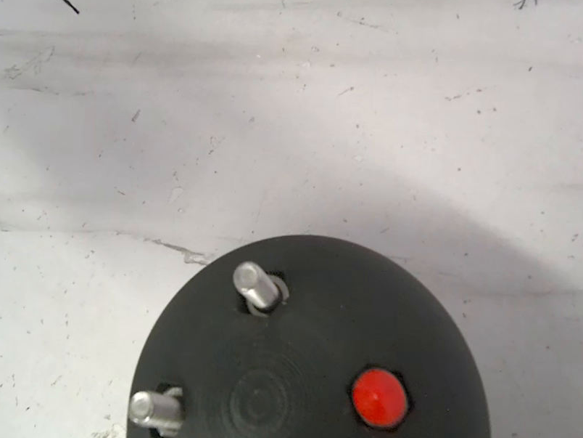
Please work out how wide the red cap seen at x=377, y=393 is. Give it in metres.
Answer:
0.011 metres.
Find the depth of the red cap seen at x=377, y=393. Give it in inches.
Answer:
4.1 inches.
